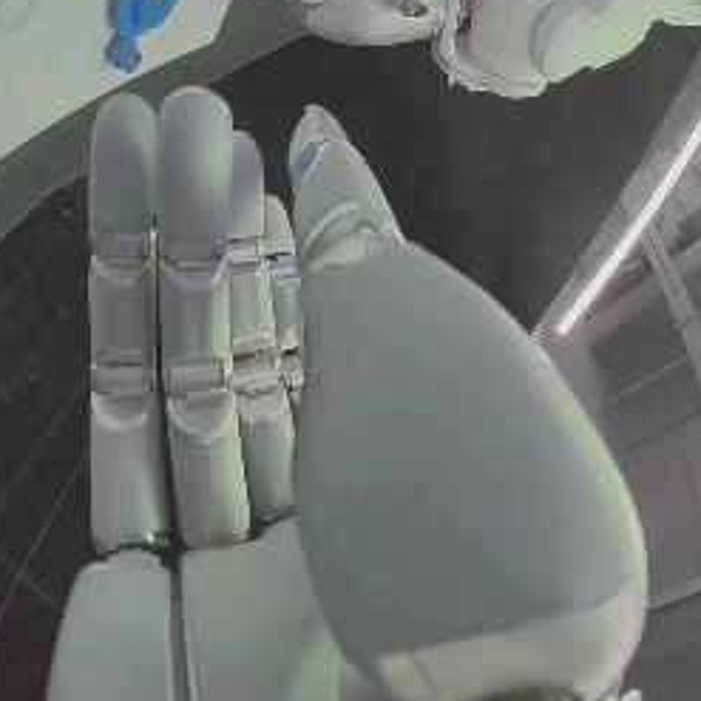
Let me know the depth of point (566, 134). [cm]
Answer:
Roughly 109 cm from the viewpoint.
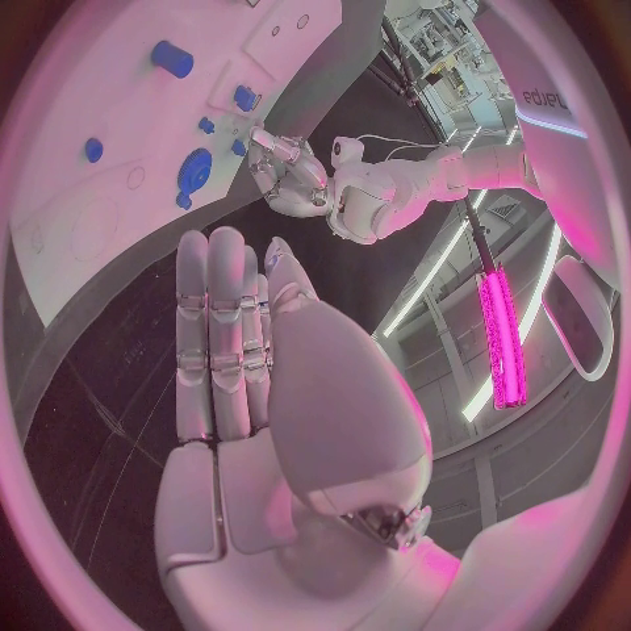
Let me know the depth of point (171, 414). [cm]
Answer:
Roughly 57 cm from the viewpoint.
